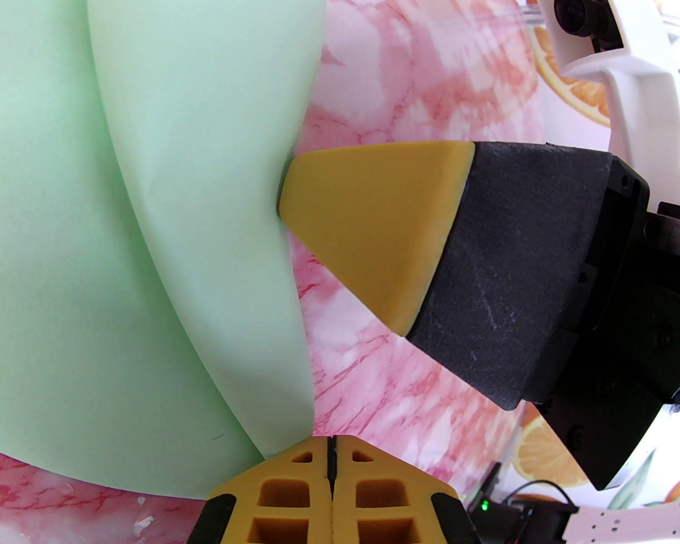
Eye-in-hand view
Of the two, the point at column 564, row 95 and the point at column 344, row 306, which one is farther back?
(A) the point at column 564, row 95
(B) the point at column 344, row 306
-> A
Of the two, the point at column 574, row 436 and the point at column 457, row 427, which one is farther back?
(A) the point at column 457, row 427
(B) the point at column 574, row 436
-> A
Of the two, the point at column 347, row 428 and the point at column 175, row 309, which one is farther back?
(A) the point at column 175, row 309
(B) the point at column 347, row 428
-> B
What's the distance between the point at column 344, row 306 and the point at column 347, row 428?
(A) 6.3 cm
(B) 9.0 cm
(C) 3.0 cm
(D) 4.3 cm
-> D
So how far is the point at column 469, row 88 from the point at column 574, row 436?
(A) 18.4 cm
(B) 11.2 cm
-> A
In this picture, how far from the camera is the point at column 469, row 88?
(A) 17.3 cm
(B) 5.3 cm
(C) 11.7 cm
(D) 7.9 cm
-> A
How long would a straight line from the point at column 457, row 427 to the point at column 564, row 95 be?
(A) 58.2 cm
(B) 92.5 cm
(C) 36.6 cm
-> A
